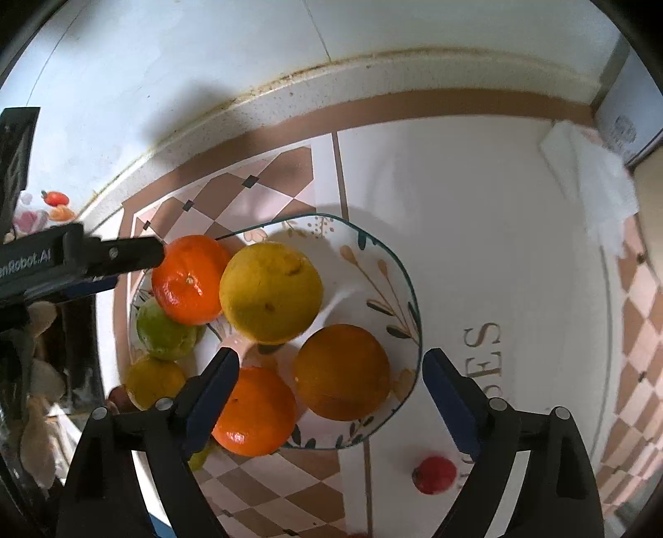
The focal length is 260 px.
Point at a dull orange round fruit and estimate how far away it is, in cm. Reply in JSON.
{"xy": [342, 372], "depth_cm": 11.5}
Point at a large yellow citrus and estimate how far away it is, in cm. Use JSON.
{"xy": [271, 291], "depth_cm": 12.5}
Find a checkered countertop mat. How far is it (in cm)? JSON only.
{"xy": [264, 489], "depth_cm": 17.9}
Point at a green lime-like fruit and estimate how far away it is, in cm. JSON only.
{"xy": [163, 331], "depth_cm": 16.1}
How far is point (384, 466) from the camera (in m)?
0.156
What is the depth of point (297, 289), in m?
0.129
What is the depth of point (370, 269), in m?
0.157
